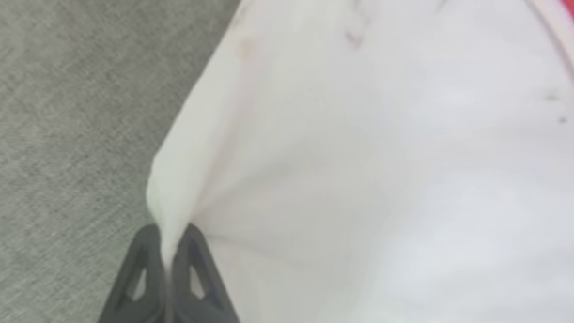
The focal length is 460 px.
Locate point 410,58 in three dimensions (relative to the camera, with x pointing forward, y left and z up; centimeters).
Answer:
(12.3, -2.9, 2.5)

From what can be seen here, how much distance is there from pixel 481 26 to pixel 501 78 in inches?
0.53

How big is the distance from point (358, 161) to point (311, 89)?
22 mm

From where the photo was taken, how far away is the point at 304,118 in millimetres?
119

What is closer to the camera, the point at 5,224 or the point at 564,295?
the point at 5,224

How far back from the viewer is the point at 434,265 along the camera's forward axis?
130 mm

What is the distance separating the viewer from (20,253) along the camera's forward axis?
117mm

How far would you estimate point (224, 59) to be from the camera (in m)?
0.12

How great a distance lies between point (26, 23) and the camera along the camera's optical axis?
11.0 centimetres

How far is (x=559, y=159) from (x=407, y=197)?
39 mm

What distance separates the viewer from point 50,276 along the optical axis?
0.392 feet

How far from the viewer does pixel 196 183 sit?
11.1 cm

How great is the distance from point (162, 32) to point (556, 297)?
5.07 inches

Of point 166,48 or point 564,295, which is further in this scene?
point 564,295

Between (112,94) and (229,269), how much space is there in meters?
0.06

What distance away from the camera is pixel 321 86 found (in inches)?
4.68

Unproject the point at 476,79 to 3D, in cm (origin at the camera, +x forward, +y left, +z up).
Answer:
(12.5, -4.6, 2.0)

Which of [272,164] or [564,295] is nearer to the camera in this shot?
[272,164]

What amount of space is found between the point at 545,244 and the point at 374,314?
0.05 metres

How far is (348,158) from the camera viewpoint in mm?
122

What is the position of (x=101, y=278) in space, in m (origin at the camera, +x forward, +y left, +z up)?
(0.122, 0.052, -0.033)
